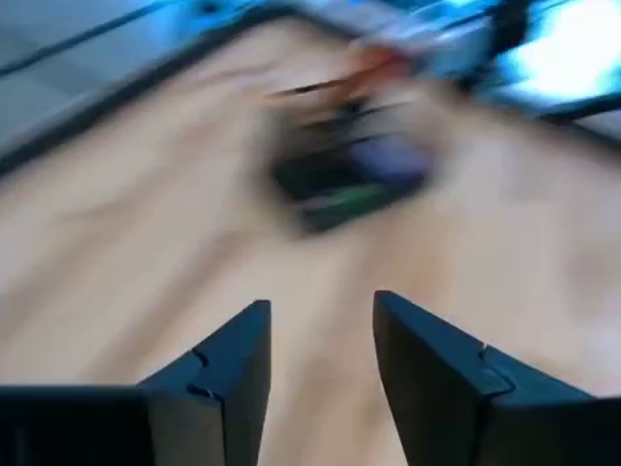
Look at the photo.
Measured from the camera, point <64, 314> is 328 millimeters away.
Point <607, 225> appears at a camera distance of 508 millimeters.
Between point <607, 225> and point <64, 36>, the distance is 2323 millimeters.
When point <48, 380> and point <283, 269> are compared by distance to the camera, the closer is point <48, 380>.
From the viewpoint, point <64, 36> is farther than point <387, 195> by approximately 1522 millimeters.
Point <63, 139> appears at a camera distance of 432 millimeters.
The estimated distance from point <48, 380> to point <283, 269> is 203 millimeters.
